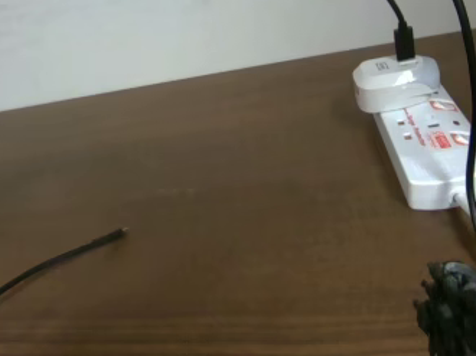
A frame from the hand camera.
Is the white adapter seen at column 394, row 84's width under 2.7 cm? Format: JSON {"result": false}
The white adapter seen at column 394, row 84 — depth (centimetres)? Format: JSON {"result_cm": 39.4}
How long is the white adapter seen at column 394, row 84 please (centimetres)? Format: JSON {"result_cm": 7.1}
